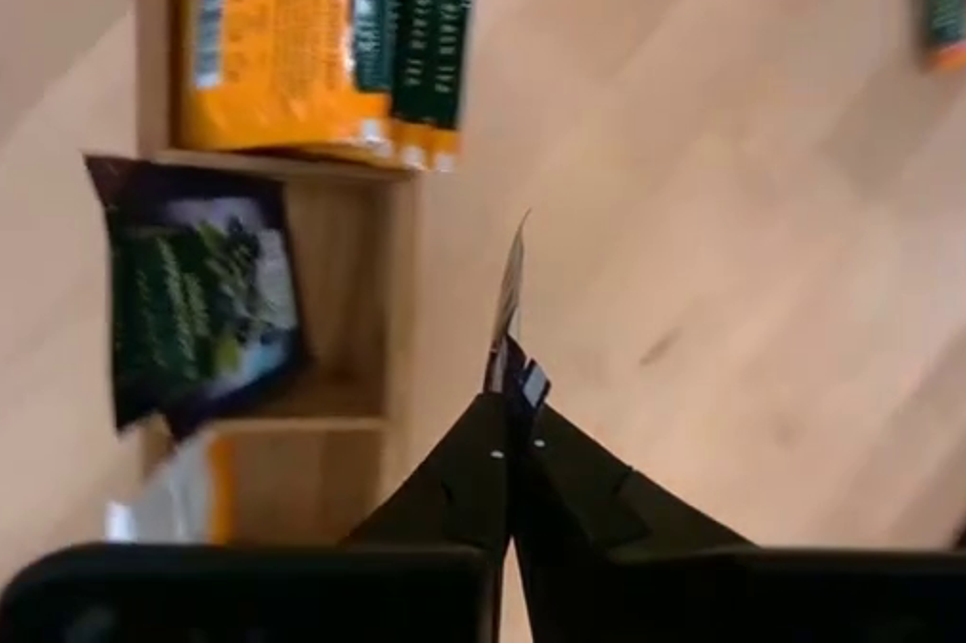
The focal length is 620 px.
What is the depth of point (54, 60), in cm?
19.7
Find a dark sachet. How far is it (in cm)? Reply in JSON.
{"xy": [205, 321], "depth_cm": 16.9}
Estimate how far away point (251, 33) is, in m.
0.163
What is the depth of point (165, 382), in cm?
15.6
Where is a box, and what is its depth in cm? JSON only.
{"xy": [346, 252], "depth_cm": 23.0}
